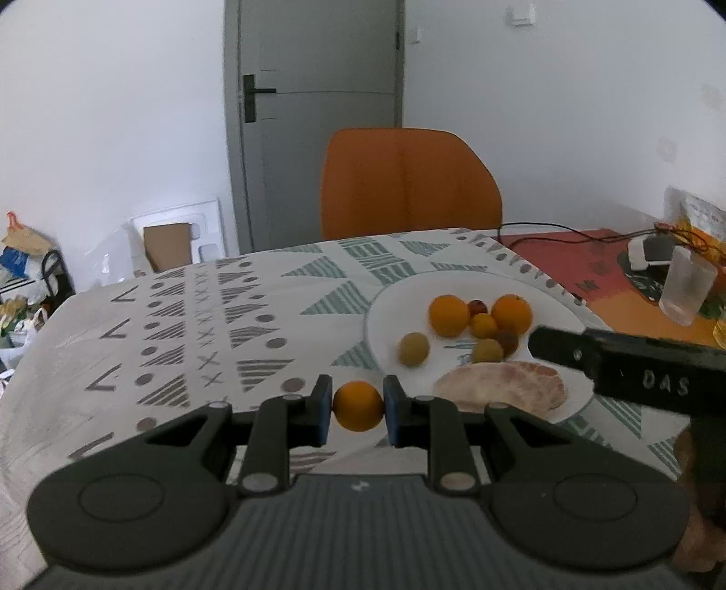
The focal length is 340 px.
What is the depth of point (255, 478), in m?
0.060
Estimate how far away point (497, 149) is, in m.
1.057
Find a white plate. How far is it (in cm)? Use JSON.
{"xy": [399, 310], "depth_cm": 30.4}
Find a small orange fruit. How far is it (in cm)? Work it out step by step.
Position in the image: (356, 402)
Edge pixels: (346, 383), (369, 429)
Size in the image = √((369 - 346)² + (429 - 383)²) = 51 px
True size ≈ 2.1 cm
Distance = focal length × true size / size in the image = 340 × 2.1 / 51 = 14.0 cm
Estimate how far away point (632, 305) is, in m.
0.380
